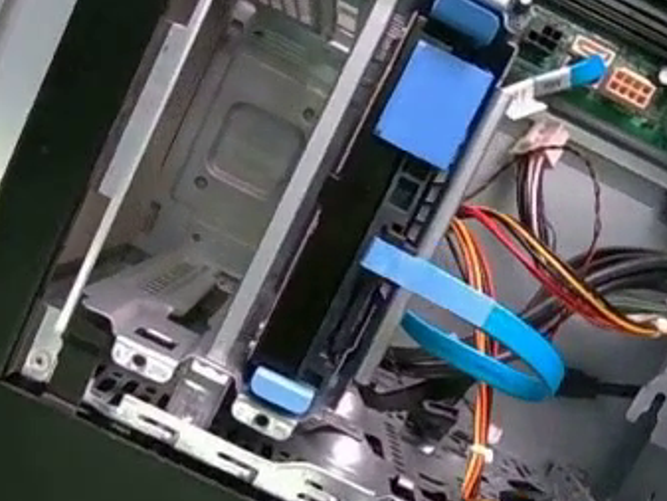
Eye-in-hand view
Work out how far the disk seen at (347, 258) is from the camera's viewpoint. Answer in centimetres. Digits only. 20.6
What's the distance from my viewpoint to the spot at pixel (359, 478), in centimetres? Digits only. 20.7
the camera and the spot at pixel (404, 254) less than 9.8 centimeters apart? No
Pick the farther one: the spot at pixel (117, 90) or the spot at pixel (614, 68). spot at pixel (614, 68)
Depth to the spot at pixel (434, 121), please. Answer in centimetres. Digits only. 20.0
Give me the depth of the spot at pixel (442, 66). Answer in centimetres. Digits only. 19.8
